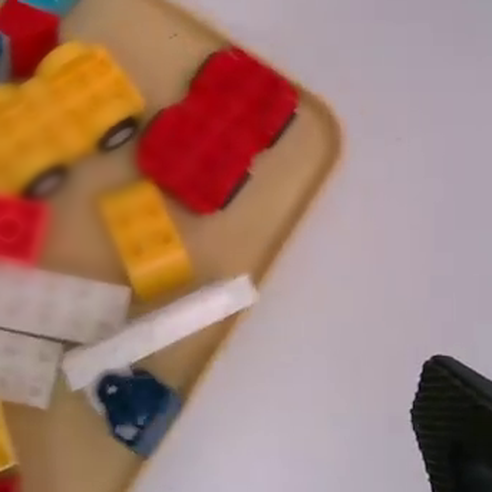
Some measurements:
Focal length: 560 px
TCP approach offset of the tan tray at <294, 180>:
23 cm.
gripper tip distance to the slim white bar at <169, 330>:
17 cm.
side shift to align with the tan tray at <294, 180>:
Right by 7 cm.
